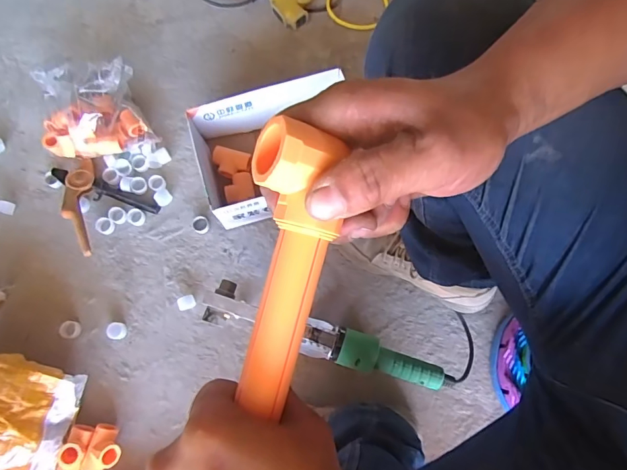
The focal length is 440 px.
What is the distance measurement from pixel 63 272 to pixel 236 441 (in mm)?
714

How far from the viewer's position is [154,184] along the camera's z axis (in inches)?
31.44

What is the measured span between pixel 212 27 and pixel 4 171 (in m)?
0.49

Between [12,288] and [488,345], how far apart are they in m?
0.81

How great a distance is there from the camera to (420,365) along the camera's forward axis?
2.064 ft

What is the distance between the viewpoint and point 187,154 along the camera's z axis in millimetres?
823

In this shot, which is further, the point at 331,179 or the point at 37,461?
the point at 37,461

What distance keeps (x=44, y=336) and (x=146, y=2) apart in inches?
27.15

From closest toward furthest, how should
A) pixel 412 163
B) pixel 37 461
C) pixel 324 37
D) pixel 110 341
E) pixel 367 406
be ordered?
pixel 412 163 < pixel 367 406 < pixel 37 461 < pixel 110 341 < pixel 324 37

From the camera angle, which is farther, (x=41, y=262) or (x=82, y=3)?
(x=82, y=3)

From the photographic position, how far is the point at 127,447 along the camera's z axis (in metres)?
0.68

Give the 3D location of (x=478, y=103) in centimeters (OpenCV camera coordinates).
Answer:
(7.9, -6.3, 20.9)

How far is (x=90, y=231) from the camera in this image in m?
0.79

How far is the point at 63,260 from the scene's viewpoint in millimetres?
780

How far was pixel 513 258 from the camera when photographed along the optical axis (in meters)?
0.40

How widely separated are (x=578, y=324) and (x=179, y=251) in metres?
0.61

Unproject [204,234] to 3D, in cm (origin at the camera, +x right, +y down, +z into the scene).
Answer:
(-19.5, -0.2, 78.1)

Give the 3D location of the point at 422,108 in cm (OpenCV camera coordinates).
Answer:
(4.9, -5.7, 19.6)

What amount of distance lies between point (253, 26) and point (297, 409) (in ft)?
2.75

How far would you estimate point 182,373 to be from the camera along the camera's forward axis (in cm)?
72.6

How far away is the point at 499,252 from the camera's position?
1.321 feet

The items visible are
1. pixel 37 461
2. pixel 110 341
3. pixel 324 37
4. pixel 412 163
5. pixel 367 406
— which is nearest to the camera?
pixel 412 163

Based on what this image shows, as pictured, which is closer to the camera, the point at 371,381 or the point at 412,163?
the point at 412,163
